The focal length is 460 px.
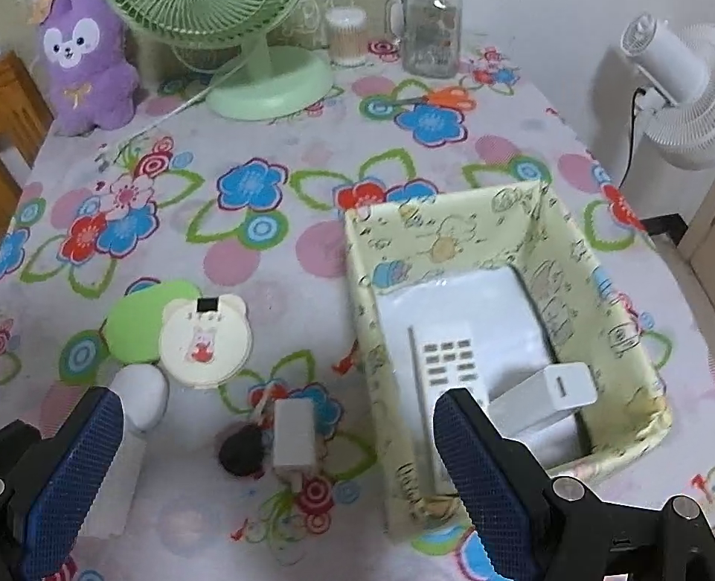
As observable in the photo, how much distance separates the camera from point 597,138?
0.914 meters

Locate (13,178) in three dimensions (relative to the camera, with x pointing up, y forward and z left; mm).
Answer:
(207, 649, 625)

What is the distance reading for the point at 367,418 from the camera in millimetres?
320

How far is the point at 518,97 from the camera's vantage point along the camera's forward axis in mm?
541

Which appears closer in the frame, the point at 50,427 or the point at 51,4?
the point at 50,427

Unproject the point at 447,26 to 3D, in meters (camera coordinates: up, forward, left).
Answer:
(0.326, 0.501, -0.126)

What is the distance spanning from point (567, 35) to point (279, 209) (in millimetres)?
663

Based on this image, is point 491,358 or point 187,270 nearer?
point 491,358

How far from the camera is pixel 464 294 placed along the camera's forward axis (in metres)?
0.363

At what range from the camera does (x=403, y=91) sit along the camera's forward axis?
1.803 feet

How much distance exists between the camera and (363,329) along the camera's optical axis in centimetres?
25.3

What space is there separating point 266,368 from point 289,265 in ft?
0.327

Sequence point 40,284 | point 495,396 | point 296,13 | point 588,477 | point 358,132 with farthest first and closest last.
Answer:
point 296,13 → point 358,132 → point 40,284 → point 495,396 → point 588,477

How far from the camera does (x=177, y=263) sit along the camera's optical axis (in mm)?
404

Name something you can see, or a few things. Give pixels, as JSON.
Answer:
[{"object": "yellow fabric box", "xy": [623, 299]}]

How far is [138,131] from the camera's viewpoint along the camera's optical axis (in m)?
0.537

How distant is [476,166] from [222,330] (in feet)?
1.011

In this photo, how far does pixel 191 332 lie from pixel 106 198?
9.60 inches
